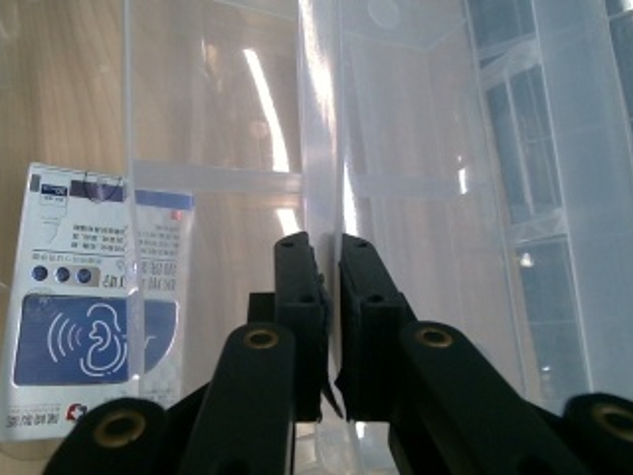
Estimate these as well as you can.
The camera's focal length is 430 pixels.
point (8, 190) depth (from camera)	235 millimetres
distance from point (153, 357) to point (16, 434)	70 millimetres
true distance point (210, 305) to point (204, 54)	184 millimetres
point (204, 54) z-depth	305 millimetres
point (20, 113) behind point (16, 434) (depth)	54 millimetres
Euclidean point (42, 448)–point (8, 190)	143 millimetres
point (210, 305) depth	242 millimetres
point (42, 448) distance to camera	206 millimetres
